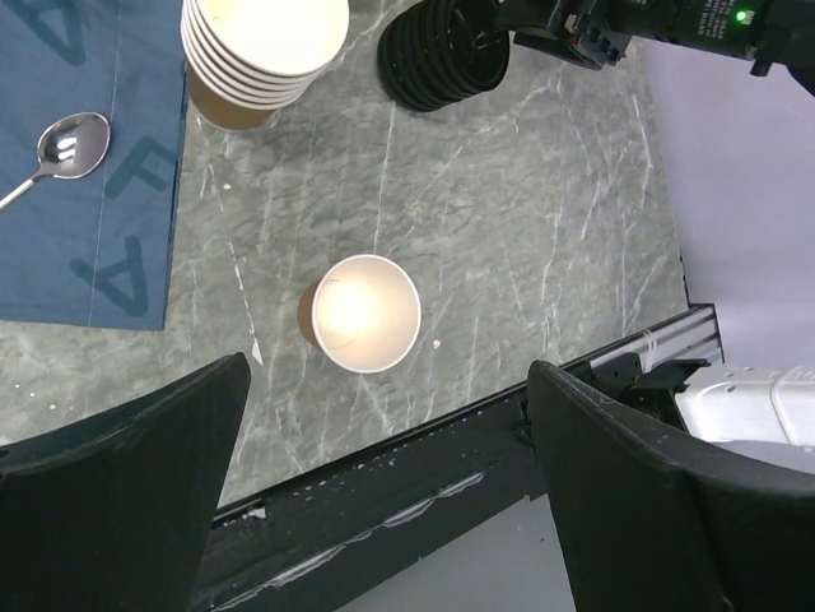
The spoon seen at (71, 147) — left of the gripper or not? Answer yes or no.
Yes
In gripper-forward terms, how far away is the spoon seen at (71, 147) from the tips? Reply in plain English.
The approach depth from the fingertips to the spoon seen at (71, 147) is about 23 cm.
